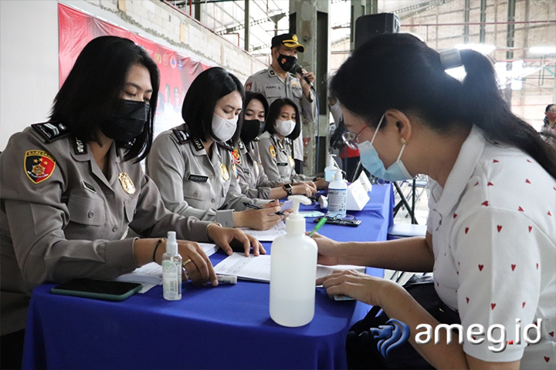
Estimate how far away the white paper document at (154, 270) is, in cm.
93.5
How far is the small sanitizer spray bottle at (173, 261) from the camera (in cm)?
80.3
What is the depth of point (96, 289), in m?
0.819
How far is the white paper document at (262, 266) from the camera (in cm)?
100.5
